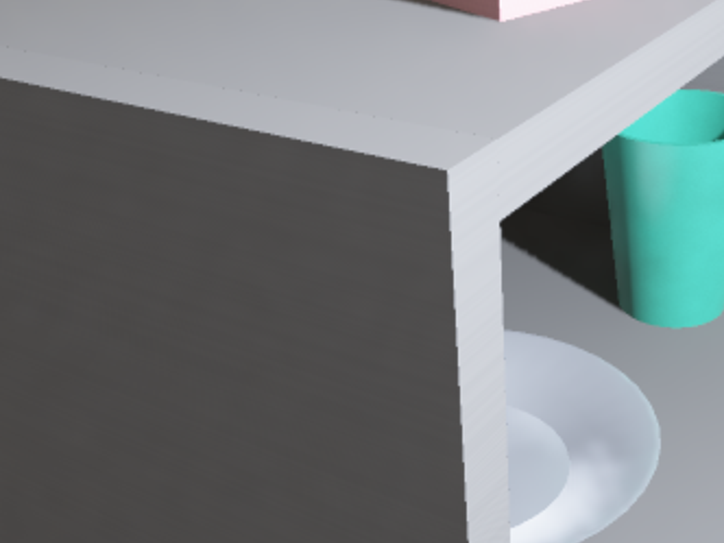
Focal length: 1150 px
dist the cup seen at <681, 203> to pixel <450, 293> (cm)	35
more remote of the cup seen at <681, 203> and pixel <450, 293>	cup seen at <681, 203>
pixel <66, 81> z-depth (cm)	26
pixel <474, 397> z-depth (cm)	23
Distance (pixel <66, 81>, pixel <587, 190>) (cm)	46
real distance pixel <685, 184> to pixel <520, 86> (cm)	31
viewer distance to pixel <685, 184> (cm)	53
